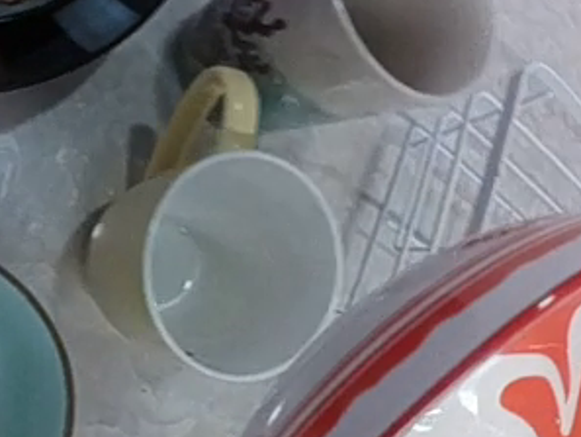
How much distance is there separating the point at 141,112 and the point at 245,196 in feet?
0.30

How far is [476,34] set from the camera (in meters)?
0.27

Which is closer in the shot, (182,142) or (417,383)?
(417,383)

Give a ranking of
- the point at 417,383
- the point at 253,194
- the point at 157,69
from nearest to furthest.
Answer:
the point at 417,383 < the point at 253,194 < the point at 157,69

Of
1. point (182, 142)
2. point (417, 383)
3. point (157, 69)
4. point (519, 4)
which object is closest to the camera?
point (417, 383)

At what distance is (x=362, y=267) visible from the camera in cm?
39.6

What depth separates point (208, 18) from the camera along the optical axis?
0.31 meters

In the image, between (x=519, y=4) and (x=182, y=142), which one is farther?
(x=519, y=4)

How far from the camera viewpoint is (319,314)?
0.26 meters

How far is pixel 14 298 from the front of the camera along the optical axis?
0.759ft

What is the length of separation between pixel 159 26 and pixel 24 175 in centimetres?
10.4

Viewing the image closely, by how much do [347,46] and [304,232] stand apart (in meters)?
0.07

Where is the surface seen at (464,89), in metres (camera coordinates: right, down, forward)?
(0.067, -0.048, 0.257)

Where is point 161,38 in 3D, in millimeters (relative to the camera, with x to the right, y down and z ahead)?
(-64, -91, 337)

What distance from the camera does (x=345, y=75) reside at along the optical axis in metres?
0.24

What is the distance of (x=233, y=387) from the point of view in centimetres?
34.6

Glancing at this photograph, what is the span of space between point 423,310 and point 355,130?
0.34m

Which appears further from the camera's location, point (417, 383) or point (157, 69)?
point (157, 69)

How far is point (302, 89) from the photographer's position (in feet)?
0.88

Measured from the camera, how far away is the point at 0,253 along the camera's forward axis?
28.5cm

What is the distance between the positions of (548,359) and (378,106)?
0.15m

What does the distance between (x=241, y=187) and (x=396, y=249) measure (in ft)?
0.59

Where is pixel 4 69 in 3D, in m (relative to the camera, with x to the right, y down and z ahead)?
(-0.103, -0.054, 0.233)
